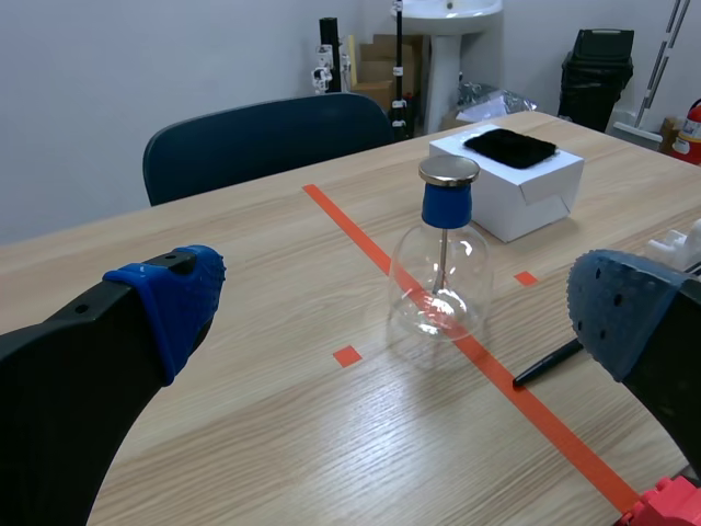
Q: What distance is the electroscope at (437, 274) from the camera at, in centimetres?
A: 35.3 cm.
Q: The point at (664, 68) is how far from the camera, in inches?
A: 80.3 in.
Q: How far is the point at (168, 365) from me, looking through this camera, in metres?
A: 0.093 m.
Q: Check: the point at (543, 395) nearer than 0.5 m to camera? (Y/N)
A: Y.
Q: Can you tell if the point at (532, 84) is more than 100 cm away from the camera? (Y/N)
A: Y.
